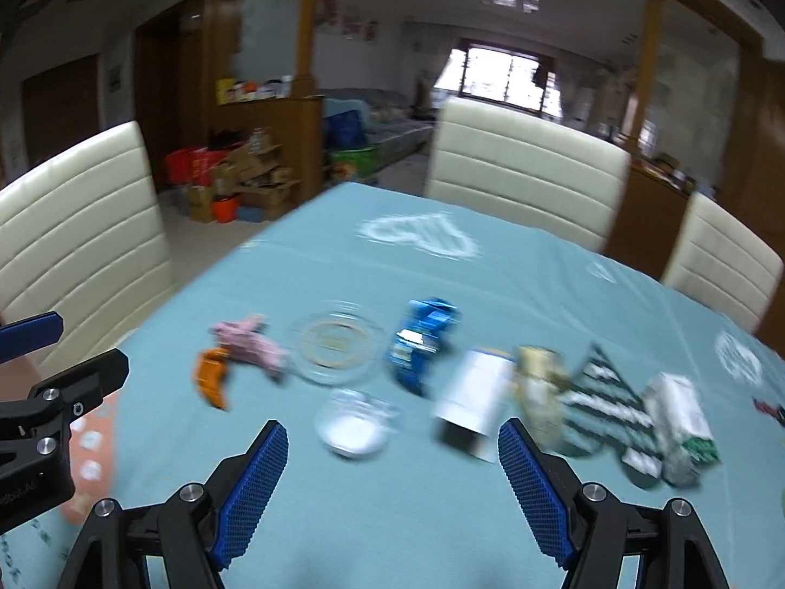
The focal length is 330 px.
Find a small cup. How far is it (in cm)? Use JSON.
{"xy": [354, 429], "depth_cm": 22.4}
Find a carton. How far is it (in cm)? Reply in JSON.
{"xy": [476, 407], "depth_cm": 21.6}
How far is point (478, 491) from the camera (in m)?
0.20
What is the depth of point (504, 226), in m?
0.51
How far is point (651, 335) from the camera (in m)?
0.35
